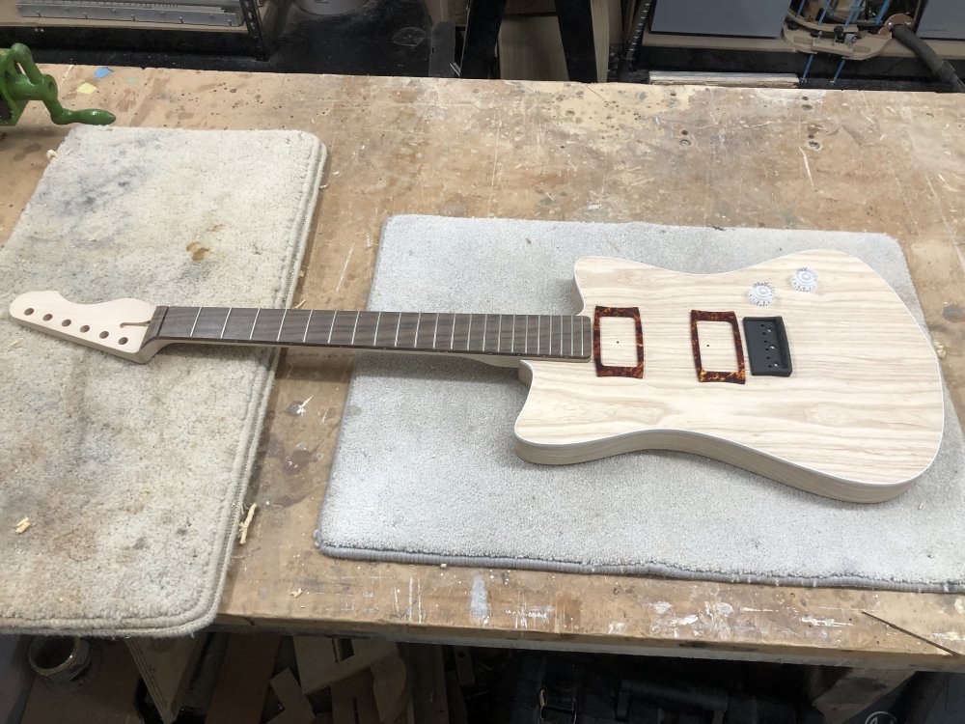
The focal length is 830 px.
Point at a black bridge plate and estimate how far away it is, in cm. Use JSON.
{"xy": [767, 346], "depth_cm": 84.0}
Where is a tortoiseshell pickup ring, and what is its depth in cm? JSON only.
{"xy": [697, 348], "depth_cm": 84.3}
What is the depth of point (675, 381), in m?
0.826
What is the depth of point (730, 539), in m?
0.791
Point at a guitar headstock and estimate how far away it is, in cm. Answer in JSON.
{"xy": [89, 322], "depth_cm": 88.7}
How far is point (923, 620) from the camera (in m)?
0.759
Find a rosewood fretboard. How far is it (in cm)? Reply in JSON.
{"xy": [380, 330], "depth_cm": 87.5}
